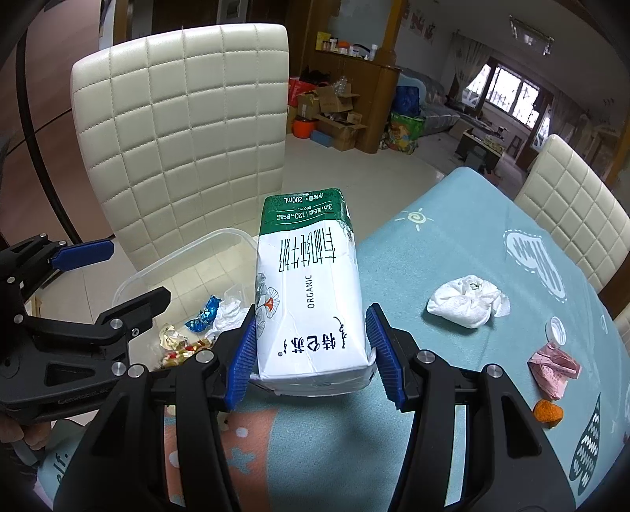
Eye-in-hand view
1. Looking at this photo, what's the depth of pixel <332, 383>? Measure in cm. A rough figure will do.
Maybe 9 centimeters.
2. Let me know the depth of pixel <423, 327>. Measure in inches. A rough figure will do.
Looks like 7 inches.
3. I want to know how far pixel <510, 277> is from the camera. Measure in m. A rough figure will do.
0.22 meters.
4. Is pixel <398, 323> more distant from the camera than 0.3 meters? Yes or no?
No
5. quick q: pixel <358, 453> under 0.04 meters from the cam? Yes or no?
No
